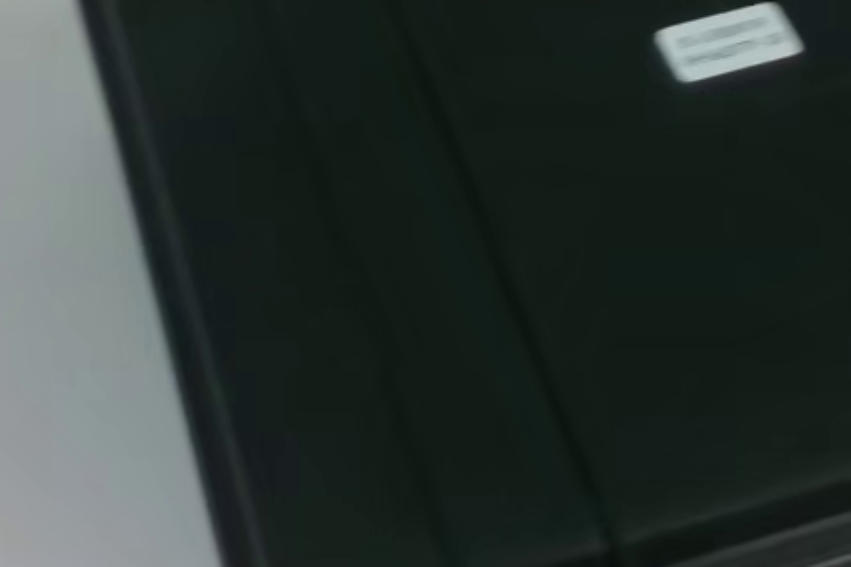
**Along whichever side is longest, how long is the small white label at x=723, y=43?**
0.030 meters.

